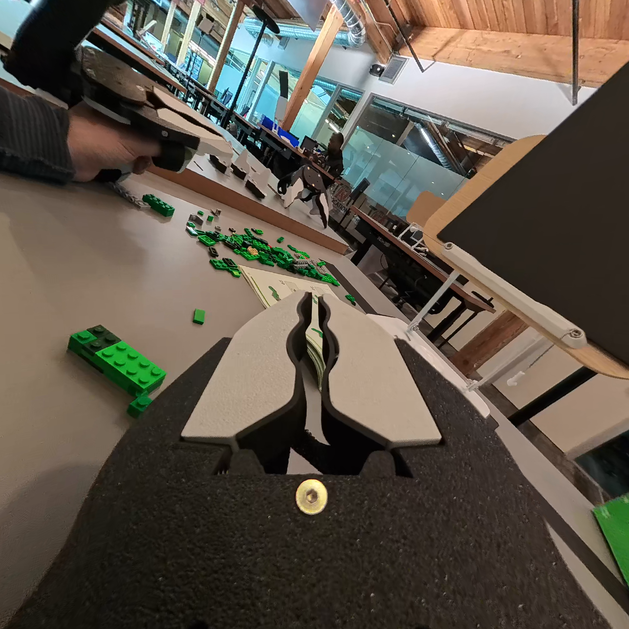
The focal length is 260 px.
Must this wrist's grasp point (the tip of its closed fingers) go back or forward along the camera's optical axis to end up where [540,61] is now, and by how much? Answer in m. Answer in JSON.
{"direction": "forward", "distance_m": 3.013}

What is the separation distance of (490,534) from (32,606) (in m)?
0.073

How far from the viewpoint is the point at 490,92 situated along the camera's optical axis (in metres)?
3.564

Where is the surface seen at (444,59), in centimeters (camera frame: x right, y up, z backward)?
(196.4, 387.2, -400.1)

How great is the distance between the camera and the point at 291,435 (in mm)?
73

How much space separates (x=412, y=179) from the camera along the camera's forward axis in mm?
4338

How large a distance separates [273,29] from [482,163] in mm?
3363

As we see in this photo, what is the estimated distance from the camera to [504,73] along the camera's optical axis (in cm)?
345.9

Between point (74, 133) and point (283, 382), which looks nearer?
point (283, 382)

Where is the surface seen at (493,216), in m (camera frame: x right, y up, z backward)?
(0.273, 0.150, -0.403)

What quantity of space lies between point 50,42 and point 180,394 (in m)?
0.314

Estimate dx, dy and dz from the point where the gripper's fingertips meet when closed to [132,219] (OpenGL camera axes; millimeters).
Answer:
(-193, 91, -136)

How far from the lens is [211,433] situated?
0.064 m

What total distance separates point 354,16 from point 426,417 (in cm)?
575.4

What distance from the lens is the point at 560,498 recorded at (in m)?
0.345

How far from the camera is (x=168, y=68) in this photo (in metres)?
4.790

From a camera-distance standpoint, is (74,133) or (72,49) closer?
(72,49)

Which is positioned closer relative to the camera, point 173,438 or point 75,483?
point 173,438

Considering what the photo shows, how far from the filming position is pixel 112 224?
253 mm

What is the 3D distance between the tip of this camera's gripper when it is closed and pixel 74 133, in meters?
0.285

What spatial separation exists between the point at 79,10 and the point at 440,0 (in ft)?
18.767

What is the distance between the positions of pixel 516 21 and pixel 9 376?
5398 millimetres

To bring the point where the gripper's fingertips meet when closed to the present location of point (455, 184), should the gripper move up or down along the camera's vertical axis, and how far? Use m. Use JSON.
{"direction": "up", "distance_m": 1.884}

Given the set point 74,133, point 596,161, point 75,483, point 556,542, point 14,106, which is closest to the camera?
point 75,483

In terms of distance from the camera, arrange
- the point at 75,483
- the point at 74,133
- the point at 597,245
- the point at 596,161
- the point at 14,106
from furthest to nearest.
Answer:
the point at 596,161 > the point at 597,245 > the point at 74,133 > the point at 14,106 > the point at 75,483

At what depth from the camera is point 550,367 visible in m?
2.924

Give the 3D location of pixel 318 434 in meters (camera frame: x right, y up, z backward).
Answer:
(0.003, -0.090, -0.197)
